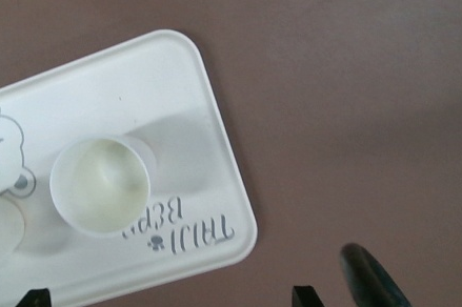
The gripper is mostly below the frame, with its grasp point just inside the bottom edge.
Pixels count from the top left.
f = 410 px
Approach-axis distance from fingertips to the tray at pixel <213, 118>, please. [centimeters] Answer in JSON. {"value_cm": 21.4}
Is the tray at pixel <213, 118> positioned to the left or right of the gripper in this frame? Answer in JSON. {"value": "right"}
